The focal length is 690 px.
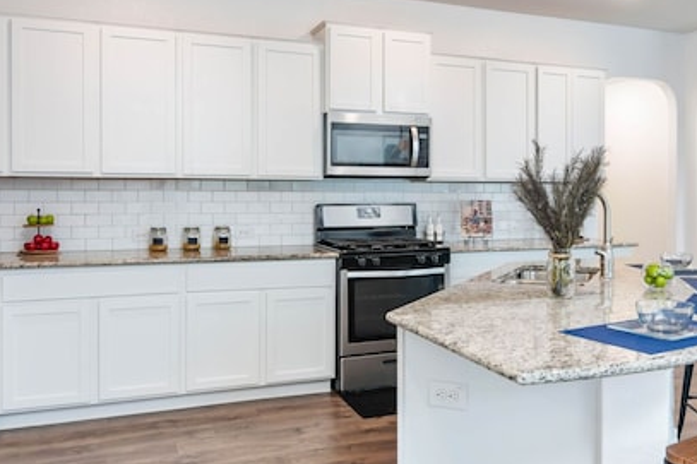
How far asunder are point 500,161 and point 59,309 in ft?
10.1

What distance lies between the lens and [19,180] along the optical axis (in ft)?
14.2

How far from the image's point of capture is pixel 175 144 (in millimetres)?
4267

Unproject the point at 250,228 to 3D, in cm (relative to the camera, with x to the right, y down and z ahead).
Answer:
(-65, -3, 475)

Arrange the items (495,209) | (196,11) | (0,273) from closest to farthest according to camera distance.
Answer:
(0,273) → (196,11) → (495,209)

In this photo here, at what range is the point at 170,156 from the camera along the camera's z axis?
4.27 meters

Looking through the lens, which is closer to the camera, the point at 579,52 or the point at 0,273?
the point at 0,273

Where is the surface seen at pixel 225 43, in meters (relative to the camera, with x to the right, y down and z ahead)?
(-0.76, -1.17, 4.32)

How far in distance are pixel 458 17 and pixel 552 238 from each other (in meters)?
3.19

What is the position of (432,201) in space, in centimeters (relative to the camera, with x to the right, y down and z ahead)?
(65, -24, 522)

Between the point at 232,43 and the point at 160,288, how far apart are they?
1.56 meters

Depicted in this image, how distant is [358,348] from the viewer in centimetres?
436

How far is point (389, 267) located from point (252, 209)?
106 cm

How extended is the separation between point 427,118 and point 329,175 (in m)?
0.80

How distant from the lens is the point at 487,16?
5291 millimetres

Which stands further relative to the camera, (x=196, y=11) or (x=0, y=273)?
(x=196, y=11)

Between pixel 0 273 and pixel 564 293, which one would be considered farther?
pixel 0 273

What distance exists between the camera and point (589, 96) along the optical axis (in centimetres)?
525

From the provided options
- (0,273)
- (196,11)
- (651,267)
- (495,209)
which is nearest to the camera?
(651,267)

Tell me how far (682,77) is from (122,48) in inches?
188

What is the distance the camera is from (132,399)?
4.05 m

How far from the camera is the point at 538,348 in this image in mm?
1694

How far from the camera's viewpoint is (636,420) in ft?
5.93
